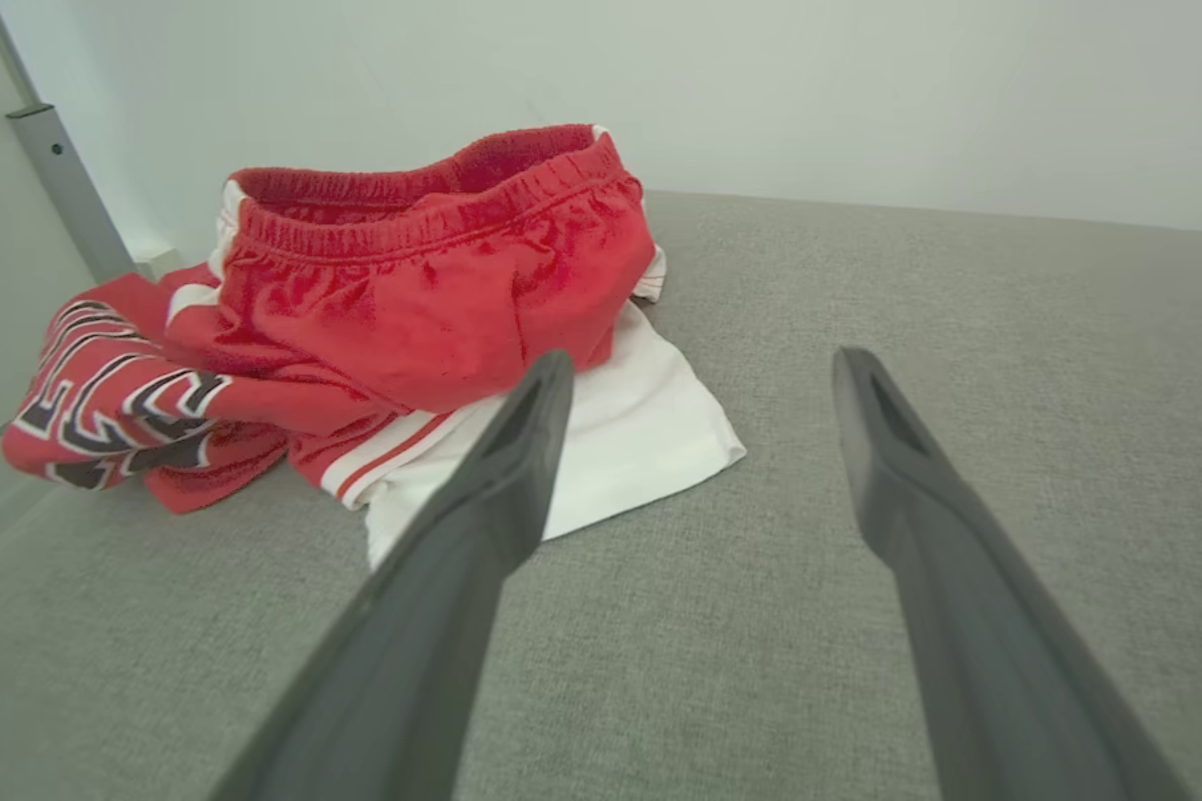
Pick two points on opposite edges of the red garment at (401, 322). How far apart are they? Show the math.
Actual size ≈ 22.9 cm
Endpoints: (38, 375), (629, 290)
Size in the image = √((629 − 38)² + (375 − 290)²) = 597 px
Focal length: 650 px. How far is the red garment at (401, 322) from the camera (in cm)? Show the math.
Distance from the camera = focal length × actual size ÷ size in the image = 650 × 22.9 ÷ 597 = 24.9 cm
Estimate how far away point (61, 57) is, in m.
0.727
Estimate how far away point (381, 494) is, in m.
0.241
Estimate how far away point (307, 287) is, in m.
0.255
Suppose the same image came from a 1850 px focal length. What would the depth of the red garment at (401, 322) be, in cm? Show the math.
Distance from the camera = focal length × actual size ÷ size in the image = 1850 × 22.9 ÷ 597 = 71.0 cm
